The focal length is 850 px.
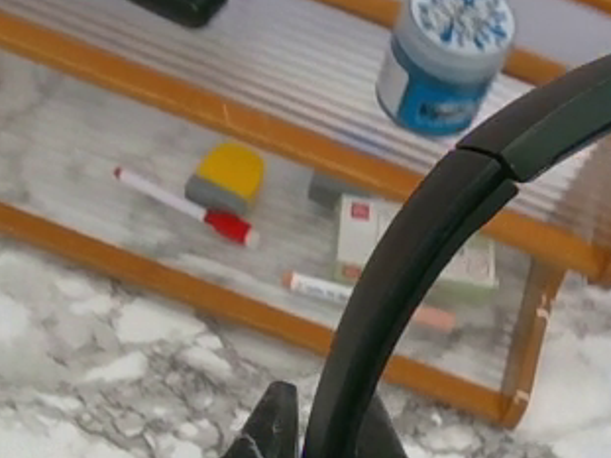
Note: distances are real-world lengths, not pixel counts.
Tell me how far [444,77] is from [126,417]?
0.949ft

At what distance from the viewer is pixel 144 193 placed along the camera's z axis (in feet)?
2.076

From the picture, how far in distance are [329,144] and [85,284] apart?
0.212 metres

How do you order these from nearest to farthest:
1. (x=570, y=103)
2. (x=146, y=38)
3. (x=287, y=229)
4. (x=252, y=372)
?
1. (x=570, y=103)
2. (x=146, y=38)
3. (x=252, y=372)
4. (x=287, y=229)

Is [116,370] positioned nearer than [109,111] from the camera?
Yes

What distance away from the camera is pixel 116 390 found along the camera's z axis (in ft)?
1.818

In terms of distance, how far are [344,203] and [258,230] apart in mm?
72

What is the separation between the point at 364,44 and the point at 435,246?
18.48 inches

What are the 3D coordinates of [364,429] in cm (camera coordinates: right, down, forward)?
(0.8, 2.6, 11.0)

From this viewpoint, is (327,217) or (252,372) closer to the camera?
(252,372)

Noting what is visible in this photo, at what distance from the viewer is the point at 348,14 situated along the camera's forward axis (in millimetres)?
557

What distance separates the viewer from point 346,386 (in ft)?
0.331

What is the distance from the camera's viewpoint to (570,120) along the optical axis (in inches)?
3.74

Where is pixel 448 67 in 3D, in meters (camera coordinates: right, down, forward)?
(0.077, -0.085, 0.456)

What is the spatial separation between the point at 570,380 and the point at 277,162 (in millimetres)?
274

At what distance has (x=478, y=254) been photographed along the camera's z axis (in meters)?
0.585

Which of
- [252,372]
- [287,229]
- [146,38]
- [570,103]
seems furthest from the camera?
[287,229]

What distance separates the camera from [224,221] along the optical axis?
0.601m

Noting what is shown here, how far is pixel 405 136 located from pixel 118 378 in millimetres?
241

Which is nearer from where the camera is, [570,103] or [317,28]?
[570,103]

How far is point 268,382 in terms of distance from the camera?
57.2cm

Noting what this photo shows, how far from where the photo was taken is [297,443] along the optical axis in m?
0.109

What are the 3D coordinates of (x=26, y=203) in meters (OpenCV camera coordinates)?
(-0.194, -0.017, 0.615)
